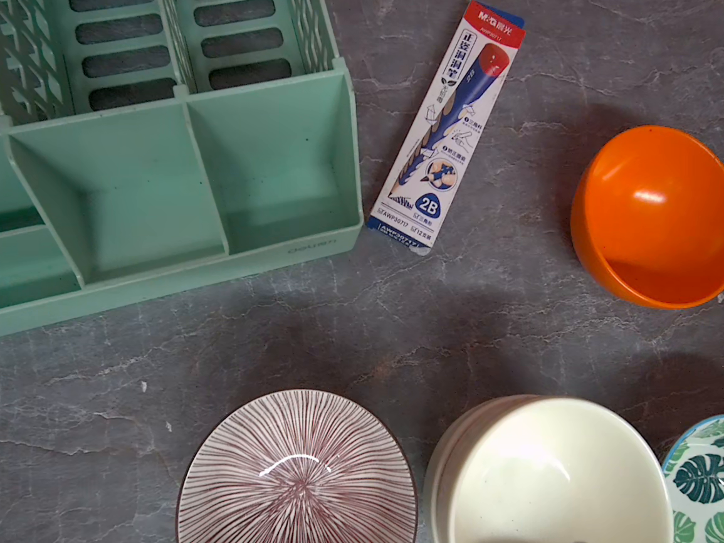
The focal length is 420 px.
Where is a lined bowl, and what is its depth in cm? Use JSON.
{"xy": [297, 514], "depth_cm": 24.3}
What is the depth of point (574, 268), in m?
0.316
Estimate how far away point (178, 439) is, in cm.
26.7
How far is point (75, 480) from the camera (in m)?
0.257
